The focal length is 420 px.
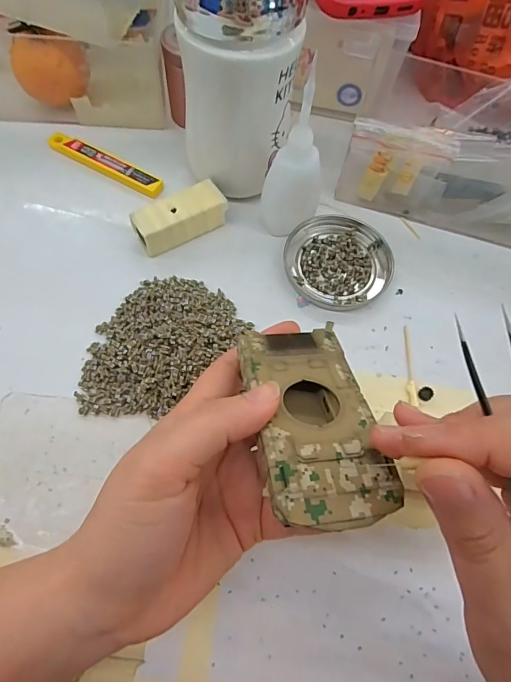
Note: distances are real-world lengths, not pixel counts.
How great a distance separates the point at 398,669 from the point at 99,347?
24.9cm

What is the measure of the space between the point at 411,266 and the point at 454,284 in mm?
36

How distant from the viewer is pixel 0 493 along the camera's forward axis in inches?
9.55

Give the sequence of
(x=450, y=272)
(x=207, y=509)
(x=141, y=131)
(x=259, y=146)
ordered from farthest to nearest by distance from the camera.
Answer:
(x=141, y=131) > (x=450, y=272) > (x=259, y=146) > (x=207, y=509)

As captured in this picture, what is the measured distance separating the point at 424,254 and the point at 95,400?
0.867 feet

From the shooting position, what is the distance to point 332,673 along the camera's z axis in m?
0.217

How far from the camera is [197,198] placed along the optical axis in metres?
0.306

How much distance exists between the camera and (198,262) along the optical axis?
31.6cm

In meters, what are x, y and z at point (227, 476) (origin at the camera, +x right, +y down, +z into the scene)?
(-0.013, 0.064, 0.201)

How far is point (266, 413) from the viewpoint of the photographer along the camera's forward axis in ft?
0.552

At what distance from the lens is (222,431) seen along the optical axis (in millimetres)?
161

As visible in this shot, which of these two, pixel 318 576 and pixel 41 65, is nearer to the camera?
pixel 318 576

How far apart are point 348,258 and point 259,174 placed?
9.0 centimetres

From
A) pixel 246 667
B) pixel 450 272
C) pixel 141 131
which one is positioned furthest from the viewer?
pixel 141 131

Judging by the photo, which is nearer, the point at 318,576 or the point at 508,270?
the point at 318,576

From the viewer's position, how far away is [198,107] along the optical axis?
28.9 centimetres

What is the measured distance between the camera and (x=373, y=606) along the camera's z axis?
0.230 m

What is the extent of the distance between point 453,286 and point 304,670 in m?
0.268

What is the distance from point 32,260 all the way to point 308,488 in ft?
0.867

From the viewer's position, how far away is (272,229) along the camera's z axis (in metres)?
0.320

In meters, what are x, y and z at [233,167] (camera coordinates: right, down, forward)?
(-0.016, -0.127, 0.311)

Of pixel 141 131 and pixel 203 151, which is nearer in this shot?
pixel 203 151

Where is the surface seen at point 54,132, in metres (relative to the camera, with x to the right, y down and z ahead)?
(-0.167, -0.173, 0.352)
